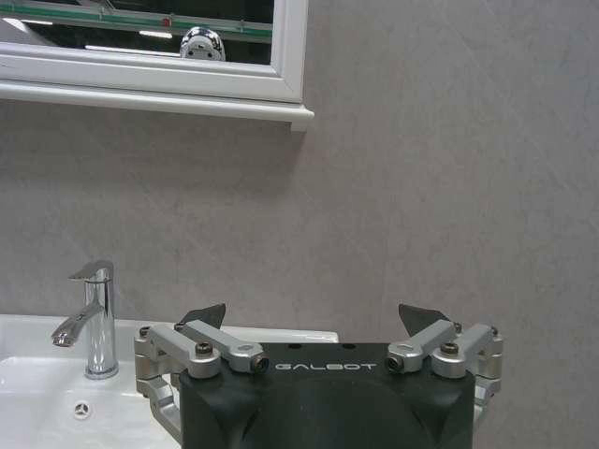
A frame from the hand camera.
depth at pixel (385, 242) ... 27 inches
pixel (493, 242) depth estimate ... 27 inches
how much farther pixel (543, 365) is than pixel (297, 72) ... 7 inches
dist pixel (440, 115) to pixel (390, 226) ... 9 inches
measured depth of pixel (390, 226) ... 27 inches
distance camera to pixel (549, 286) ... 28 inches
distance between pixel (543, 365) and pixel (549, 286) ... 6 inches
pixel (440, 115) depth value ... 26 inches
